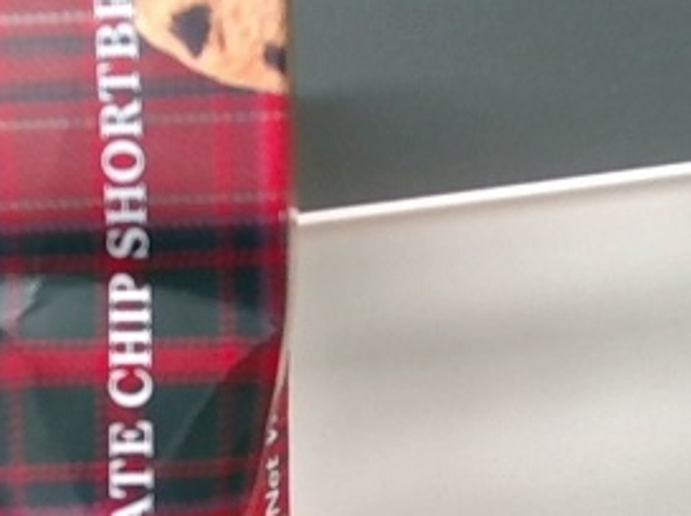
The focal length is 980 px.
Do you think the spot at x=623, y=332 or the box @ x=107, y=340 is closer to the camera?
the box @ x=107, y=340
The spot at x=34, y=147 is how far from the camera? No need to be exact. Spell it out.
nine centimetres
Tell me: the spot at x=127, y=132 or the spot at x=299, y=362, which is nearer the camera?
the spot at x=127, y=132
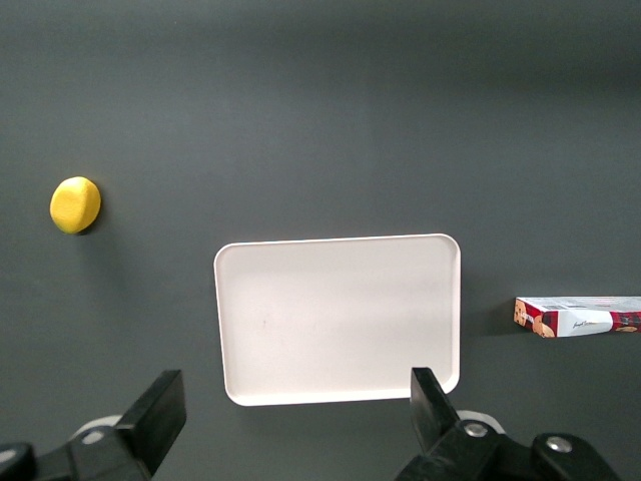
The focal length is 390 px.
Do you think the tray @ x=338, y=319 or the spot at x=543, y=461 is closer to the camera?
the spot at x=543, y=461
The spot at x=289, y=185 is how far from the camera? No need to be exact. Spell it out.
fifty-seven centimetres
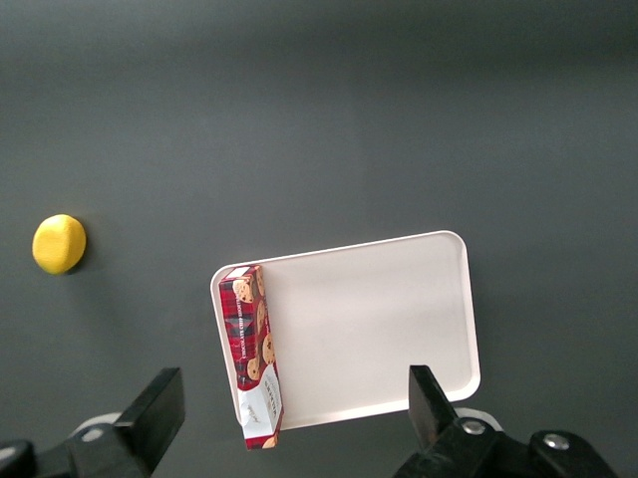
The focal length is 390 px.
Do you think the tray @ x=369, y=329 or the red cookie box @ x=250, y=349 is closer to the camera?
the red cookie box
The spot at x=522, y=157 is how far from the camera? No need to be exact. Spell it out.
fifty-four centimetres
